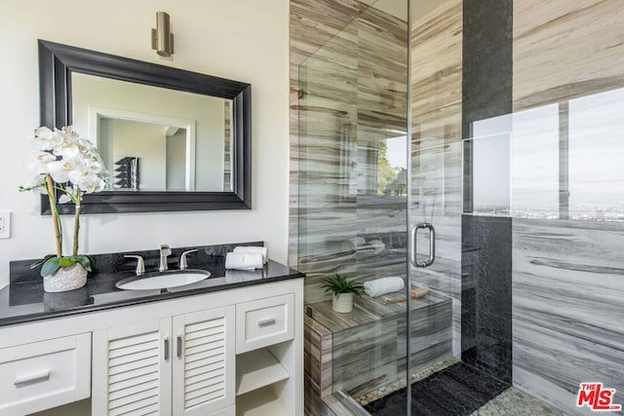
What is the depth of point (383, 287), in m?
1.87
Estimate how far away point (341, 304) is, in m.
1.92
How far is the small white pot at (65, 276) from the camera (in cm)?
114.1
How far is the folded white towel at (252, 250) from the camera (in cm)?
159.2
